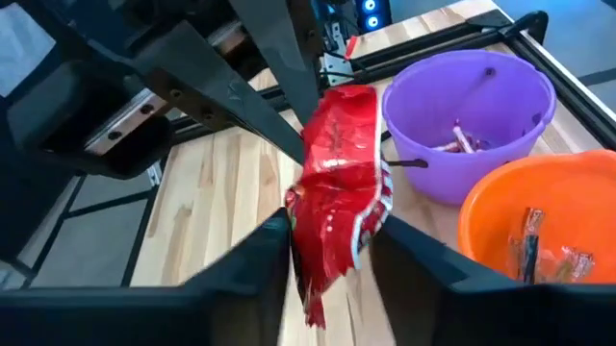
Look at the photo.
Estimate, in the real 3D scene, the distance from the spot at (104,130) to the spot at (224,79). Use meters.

0.07 meters.

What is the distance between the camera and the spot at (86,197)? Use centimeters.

233 centimeters.

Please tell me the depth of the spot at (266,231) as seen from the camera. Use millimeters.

85 millimeters.

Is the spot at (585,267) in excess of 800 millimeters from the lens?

No.

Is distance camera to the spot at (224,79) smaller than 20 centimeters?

Yes.

